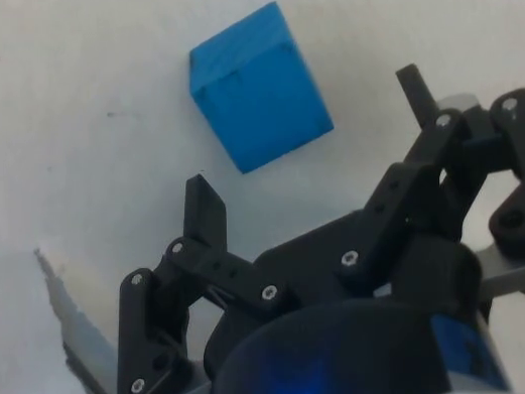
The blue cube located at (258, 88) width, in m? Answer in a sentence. The true width of the blue cube located at (258, 88) is 0.049 m.
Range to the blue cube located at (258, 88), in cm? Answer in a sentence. The camera is separated from the blue cube located at (258, 88) by 26.5 cm.
